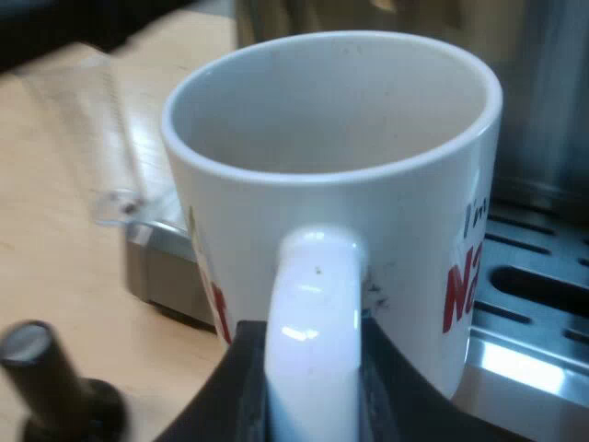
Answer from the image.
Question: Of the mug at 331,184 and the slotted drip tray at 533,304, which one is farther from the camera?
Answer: the slotted drip tray

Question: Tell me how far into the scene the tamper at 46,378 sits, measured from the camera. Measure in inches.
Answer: around 9.0 inches

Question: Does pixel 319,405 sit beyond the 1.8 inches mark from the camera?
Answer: yes

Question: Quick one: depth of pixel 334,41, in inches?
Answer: around 6.6 inches

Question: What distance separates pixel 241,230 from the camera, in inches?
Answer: around 4.8 inches

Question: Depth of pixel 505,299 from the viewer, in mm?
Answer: around 239 millimeters

